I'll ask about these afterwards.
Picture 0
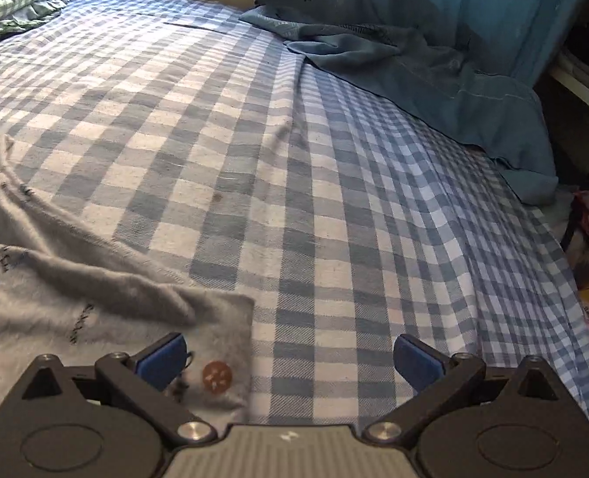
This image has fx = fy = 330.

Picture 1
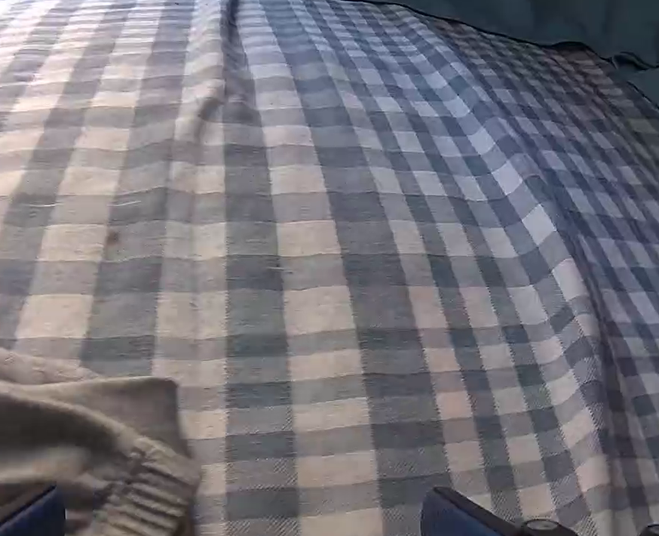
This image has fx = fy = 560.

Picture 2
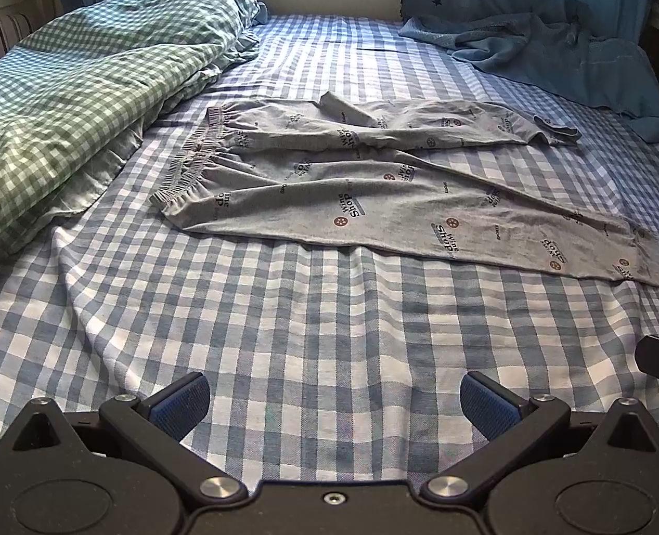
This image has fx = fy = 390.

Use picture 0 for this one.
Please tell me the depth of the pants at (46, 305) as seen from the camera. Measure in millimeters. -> 144 mm
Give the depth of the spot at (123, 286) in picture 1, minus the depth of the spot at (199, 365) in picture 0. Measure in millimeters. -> 102 mm
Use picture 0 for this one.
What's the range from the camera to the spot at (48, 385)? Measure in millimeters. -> 66 mm
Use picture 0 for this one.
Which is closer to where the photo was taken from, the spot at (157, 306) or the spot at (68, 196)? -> the spot at (157, 306)
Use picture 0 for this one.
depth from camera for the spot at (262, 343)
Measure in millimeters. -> 200 mm
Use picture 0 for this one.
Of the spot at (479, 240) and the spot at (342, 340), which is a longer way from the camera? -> the spot at (479, 240)
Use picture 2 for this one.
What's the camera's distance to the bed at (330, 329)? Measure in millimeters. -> 379 mm
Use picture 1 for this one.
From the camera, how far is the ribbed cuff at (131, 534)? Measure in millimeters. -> 152 mm
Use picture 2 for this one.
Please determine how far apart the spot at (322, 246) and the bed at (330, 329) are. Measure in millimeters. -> 115 mm
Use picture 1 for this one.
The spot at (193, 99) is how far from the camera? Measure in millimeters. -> 388 mm
